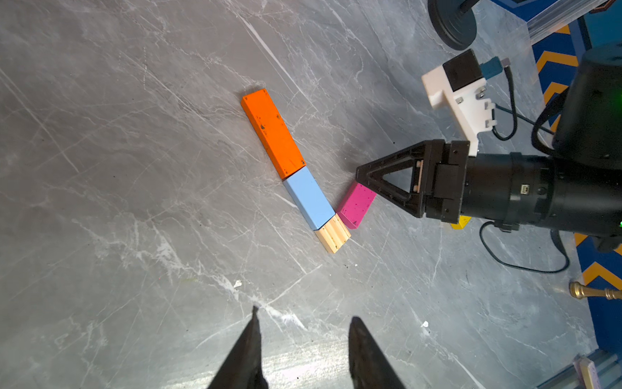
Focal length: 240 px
Depth to the spot at (326, 246), please. A rough figure will do.
=> 26 cm
Depth to the spot at (140, 316), please. A rough figure will do.
=> 19 cm
Depth to the spot at (231, 36), please. A rough figure will do.
=> 27 cm
Depth to the spot at (87, 205), please. A rough figure will do.
=> 19 cm
Depth to the spot at (110, 78), please. A rough figure will do.
=> 21 cm
Depth to the spot at (456, 271), please. A rough figure will do.
=> 35 cm
Under 40 cm from the camera, the spot at (279, 290)?
=> yes
If you stretched a string from the spot at (110, 78) straight to the spot at (140, 316), how long would it be? A rough figure will do.
=> 19 cm
